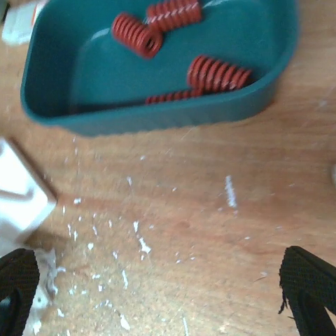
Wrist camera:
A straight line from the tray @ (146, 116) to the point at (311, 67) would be 151mm long.
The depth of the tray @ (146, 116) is 214mm.
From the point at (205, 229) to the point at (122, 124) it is 116mm.
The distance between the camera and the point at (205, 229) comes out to 230mm.
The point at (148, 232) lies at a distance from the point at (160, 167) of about 61mm.
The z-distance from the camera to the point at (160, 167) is 259mm.
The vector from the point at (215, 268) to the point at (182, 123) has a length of 126mm.
